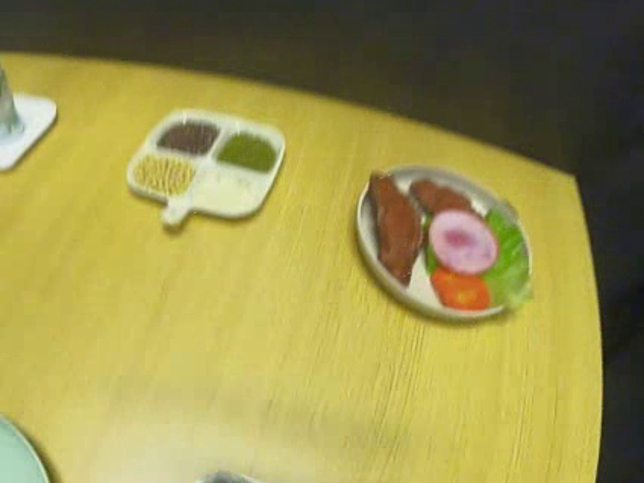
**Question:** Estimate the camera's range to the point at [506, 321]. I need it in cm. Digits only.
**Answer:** 49.9

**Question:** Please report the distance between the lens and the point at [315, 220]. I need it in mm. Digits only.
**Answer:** 540

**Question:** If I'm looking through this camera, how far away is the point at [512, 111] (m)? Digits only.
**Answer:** 0.615

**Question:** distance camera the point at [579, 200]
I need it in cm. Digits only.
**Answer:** 67.4

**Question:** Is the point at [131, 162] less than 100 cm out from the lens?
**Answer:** Yep

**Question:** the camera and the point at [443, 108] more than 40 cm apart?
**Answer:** Yep

